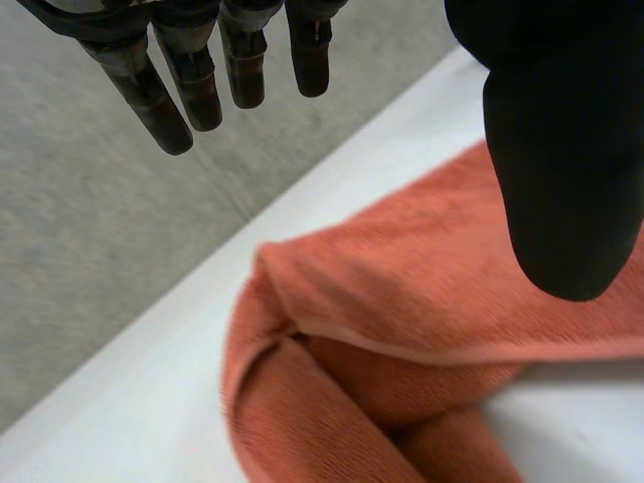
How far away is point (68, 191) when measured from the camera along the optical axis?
1.848 ft

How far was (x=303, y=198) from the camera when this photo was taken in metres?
0.653

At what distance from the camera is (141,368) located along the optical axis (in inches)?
18.40

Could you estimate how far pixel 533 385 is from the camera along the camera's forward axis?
19.6 centimetres

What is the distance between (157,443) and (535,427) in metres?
0.293

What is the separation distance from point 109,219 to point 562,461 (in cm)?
62.0

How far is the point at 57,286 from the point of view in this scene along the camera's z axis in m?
0.572

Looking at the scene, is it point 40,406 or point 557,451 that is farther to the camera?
point 40,406

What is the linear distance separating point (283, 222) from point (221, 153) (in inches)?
6.73

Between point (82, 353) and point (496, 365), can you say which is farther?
point (82, 353)

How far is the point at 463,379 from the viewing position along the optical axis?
0.203 meters

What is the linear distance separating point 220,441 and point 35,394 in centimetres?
46.4

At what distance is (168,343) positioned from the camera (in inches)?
19.06

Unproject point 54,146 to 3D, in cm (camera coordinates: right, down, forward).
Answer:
(-37.5, -13.8, 54.7)

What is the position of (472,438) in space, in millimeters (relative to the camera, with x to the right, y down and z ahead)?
(70, 91, 184)

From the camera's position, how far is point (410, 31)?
831 millimetres

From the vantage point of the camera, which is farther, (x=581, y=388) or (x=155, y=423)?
(x=155, y=423)

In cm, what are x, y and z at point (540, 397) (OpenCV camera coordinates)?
(10.6, 7.4, 19.0)

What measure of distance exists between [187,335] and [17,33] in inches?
17.84

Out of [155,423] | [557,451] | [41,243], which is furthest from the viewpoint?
[41,243]

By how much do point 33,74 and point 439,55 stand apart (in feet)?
2.512

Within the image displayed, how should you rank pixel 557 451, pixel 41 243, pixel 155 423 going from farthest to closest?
1. pixel 41 243
2. pixel 155 423
3. pixel 557 451

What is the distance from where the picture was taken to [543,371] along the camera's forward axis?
0.654 ft
